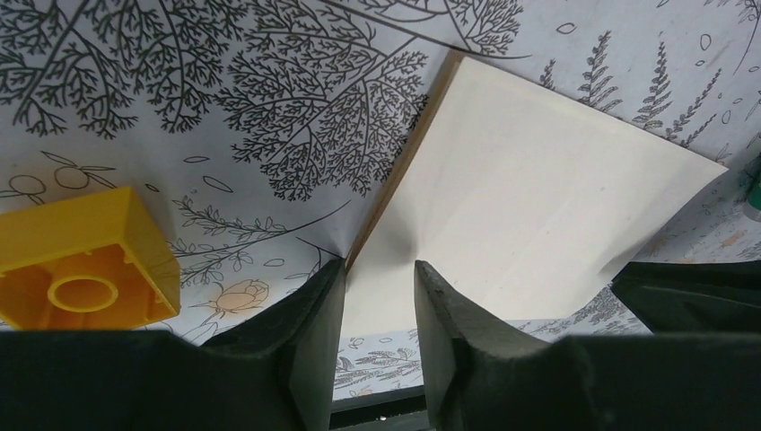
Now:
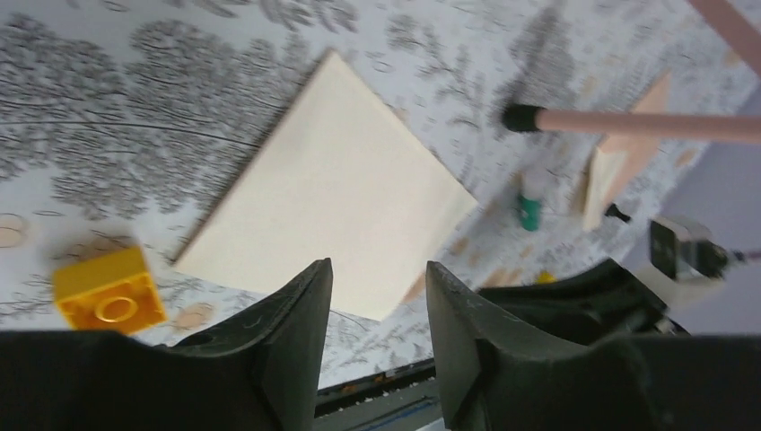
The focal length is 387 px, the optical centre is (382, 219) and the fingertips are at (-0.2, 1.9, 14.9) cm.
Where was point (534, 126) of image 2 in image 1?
out of view
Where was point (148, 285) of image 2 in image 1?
[130, 259]
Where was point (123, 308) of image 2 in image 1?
[96, 293]
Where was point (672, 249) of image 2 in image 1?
out of view
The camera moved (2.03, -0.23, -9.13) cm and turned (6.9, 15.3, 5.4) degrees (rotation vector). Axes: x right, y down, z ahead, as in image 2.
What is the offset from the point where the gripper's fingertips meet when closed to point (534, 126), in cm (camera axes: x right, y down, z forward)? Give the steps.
Match in image 1: out of view, so can't triangulate
Depth ≈ 26.4 cm
Right of the camera = (x - centre x) · depth / focal length = (534 - 382) · 26.4 / 387 = 10.4 cm
Down from the camera = (y - centre y) · depth / focal length = (126 - 219) · 26.4 / 387 = -6.3 cm
Offset = (right, down, depth) - fingertips = (10.4, -6.3, 26.4) - (-0.2, 1.9, 14.9) = (10.6, -8.2, 11.5) cm
Between the fingers? no
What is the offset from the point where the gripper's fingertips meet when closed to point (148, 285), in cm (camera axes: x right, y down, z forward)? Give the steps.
Match in image 1: (130, 259)
Lens distortion: small
Without the rotation = (130, 259) rotated by (-6.9, -15.3, -5.4) degrees = (-55, 361)
Shift in x = -55 - 148 = -203 px
Pixels from centre = -55 - 382 = -437 px
Depth = (focal length · move right - pixels from centre · move ahead) / shift = (387 · 2.03 - (-437) · (-9.13)) / (-203) = (785.61 - 3989.81) / (-203) = -3204.2 / (-203) = 15.8 cm
Right of the camera = (x - centre x) · depth / focal length = (148 - 382) · 15.8 / 387 = -9.6 cm
Down from the camera = (y - centre y) · depth / focal length = (285 - 219) · 15.8 / 387 = 2.7 cm
Offset = (right, down, depth) - fingertips = (-9.6, 2.7, 15.8) - (-0.2, 1.9, 14.9) = (-9.4, 0.8, 0.9) cm
Between the fingers? no
